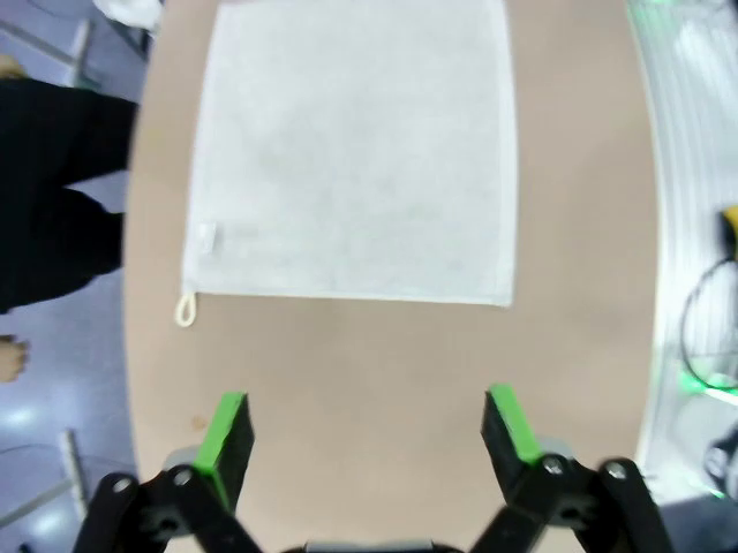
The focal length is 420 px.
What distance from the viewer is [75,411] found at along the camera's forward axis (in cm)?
149.7

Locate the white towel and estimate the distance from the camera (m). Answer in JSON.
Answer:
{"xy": [352, 150], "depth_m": 0.404}

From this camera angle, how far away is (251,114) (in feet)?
1.366

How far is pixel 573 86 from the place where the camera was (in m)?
0.373

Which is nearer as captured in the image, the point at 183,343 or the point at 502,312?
the point at 502,312

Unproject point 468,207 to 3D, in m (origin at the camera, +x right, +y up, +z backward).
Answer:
(0.097, 0.074, -0.392)

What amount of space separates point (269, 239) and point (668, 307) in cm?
54.3

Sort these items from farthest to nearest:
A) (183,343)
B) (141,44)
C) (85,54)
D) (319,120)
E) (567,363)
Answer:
(85,54) > (141,44) > (183,343) > (319,120) > (567,363)

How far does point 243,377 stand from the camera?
0.426 meters

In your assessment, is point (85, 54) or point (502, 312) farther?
point (85, 54)

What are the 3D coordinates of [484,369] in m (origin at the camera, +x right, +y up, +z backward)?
(0.115, -0.083, -0.394)

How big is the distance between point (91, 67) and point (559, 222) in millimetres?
2033

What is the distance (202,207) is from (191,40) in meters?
0.224

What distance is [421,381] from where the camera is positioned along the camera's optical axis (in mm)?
402

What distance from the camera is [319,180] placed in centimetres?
40.9

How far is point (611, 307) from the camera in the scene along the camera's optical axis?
375 mm

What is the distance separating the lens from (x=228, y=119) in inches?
16.54

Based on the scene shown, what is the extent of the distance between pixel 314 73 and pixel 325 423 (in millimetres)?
370
